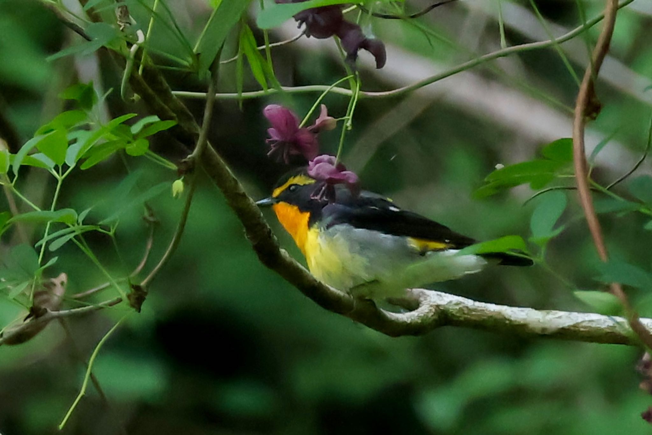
Estimate how far from the lens the bird is. Answer in centimetres. Number only.
=> 57.5
How long do you think the bird is? Answer in centimetres. Number only.
=> 13.0
Looking at the picture, what's the actual width of the bird? Answer in centimetres. Number only.
=> 4.7
